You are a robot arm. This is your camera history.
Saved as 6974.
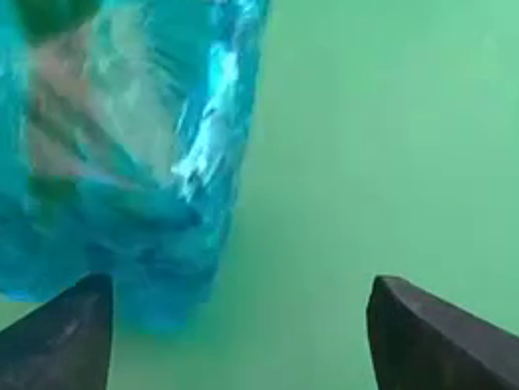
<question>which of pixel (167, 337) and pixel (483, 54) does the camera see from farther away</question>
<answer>pixel (483, 54)</answer>
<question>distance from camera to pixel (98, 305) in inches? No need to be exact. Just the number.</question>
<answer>4</answer>
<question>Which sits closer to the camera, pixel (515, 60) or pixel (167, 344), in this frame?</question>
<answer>pixel (167, 344)</answer>
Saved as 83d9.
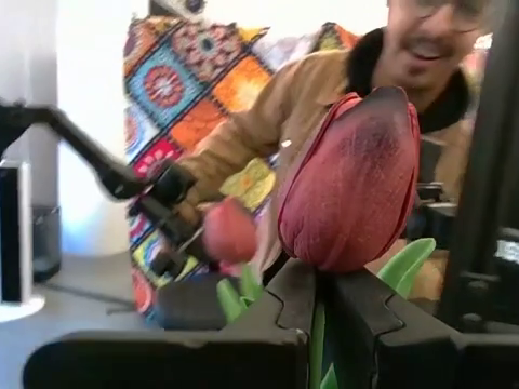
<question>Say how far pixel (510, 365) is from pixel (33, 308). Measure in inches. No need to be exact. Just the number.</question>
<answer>109</answer>
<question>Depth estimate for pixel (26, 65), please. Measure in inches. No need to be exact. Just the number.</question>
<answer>114</answer>
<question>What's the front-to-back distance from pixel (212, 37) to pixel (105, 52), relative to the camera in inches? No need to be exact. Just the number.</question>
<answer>38</answer>
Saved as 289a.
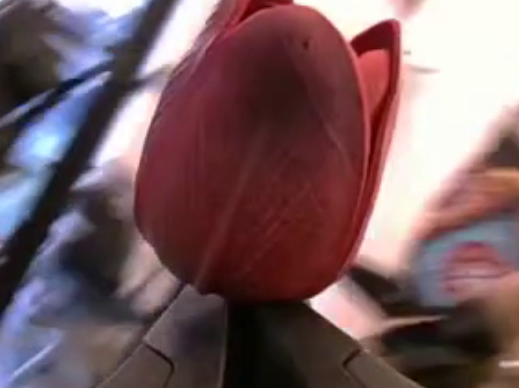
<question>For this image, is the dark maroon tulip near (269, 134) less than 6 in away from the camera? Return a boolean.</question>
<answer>True</answer>
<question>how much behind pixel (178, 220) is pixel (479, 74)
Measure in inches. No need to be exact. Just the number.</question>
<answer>94</answer>
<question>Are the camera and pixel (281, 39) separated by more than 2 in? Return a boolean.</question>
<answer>True</answer>
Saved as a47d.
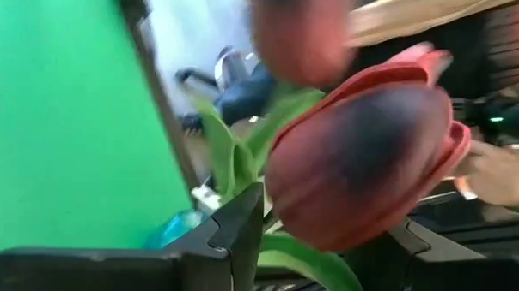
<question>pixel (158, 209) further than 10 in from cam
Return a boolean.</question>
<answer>True</answer>
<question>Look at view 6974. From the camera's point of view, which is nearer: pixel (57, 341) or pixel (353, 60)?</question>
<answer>pixel (57, 341)</answer>
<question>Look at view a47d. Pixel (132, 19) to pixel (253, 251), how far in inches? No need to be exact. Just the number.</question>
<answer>18</answer>
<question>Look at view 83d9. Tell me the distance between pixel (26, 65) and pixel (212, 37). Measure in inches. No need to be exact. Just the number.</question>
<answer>76</answer>
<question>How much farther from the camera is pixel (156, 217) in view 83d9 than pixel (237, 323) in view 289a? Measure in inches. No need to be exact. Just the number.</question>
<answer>28</answer>
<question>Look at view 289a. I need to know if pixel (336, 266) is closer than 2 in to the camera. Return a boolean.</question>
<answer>False</answer>
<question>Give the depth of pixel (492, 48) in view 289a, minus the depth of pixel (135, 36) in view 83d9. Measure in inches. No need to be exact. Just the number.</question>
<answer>24</answer>
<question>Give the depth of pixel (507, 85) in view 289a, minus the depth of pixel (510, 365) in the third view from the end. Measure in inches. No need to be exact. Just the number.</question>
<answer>95</answer>
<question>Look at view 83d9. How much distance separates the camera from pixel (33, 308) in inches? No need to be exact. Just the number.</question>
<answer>91</answer>
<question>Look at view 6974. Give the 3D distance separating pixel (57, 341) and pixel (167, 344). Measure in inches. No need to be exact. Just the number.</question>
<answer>4</answer>
